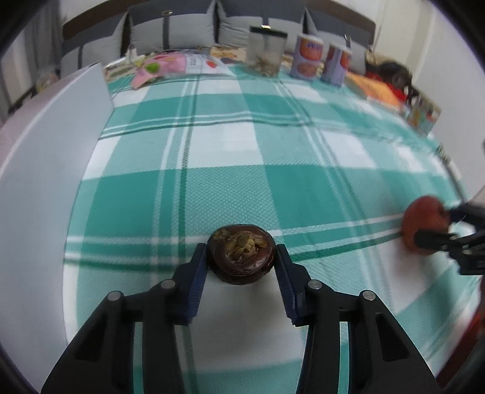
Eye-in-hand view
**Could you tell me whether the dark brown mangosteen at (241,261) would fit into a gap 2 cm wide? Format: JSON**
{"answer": false}

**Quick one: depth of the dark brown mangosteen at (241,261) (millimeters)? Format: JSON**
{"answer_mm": 108}

